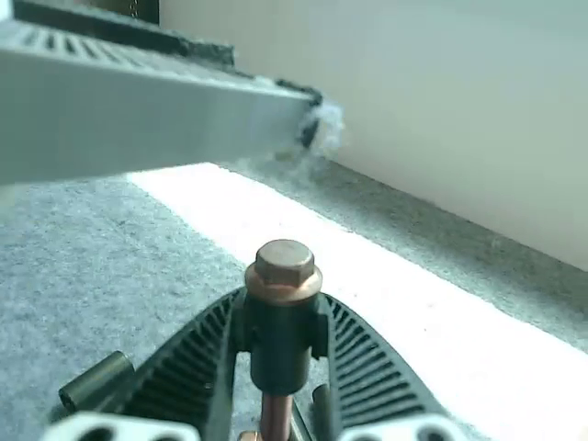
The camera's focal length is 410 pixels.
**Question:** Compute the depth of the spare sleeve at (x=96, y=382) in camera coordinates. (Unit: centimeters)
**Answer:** 22.0

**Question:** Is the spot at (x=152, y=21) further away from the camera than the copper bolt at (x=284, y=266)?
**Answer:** yes

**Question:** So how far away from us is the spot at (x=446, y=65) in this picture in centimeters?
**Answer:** 43.9

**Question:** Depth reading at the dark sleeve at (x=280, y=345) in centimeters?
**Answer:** 11.0

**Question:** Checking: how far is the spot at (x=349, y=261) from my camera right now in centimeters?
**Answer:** 37.0

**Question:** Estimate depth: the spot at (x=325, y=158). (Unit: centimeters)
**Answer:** 56.6

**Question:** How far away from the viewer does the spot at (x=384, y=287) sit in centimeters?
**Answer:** 34.6

